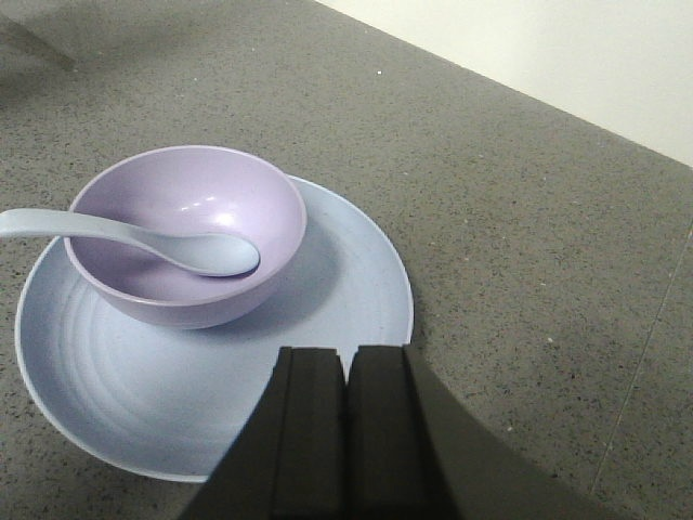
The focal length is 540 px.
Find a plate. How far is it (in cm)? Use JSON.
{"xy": [155, 400], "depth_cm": 28.6}
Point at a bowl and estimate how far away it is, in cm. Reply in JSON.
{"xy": [177, 189], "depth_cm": 36.6}
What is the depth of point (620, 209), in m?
0.47
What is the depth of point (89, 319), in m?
0.31
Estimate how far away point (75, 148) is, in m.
0.42
